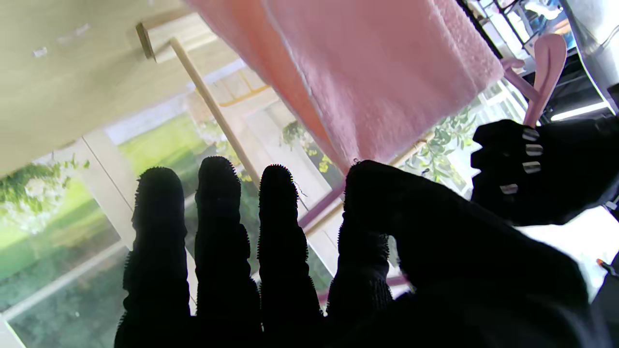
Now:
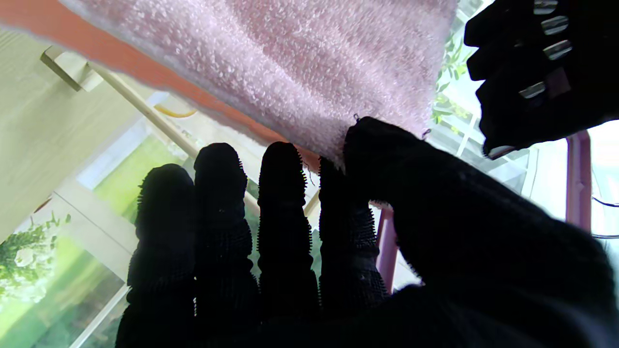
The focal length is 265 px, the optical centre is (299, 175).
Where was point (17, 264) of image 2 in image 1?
[26, 191]
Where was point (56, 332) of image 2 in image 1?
[43, 266]
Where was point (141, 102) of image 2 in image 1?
[205, 89]
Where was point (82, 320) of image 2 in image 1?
[71, 262]
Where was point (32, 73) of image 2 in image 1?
[123, 35]
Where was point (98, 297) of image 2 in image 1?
[92, 245]
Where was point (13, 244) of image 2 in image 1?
[28, 172]
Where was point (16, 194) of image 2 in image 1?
[55, 129]
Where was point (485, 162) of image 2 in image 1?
hidden
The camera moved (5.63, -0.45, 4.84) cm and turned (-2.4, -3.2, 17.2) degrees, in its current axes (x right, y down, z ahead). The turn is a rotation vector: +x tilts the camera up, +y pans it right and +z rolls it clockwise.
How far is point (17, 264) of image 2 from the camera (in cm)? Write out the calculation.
Match in image 1: (26, 191)
Lens distortion: too large to triangulate
Depth ≈ 45.8 cm
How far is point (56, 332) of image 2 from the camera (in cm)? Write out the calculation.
Match in image 1: (43, 266)
Lens distortion: small
Without the rotation = (43, 266) rotated by (2.4, 3.2, -17.2) degrees = (108, 315)
Parallax in x = 108 - 56 = 52 px
Pixels from centre = 108 - 299 = -191 px
Depth = (focal length · move right - pixels from centre · move ahead) / parallax = (265 · 5.63 - (-191) · 4.84) / 52 = (1491.95 - (-924.44)) / 52 = 2416.39 / 52 = 46.5 cm
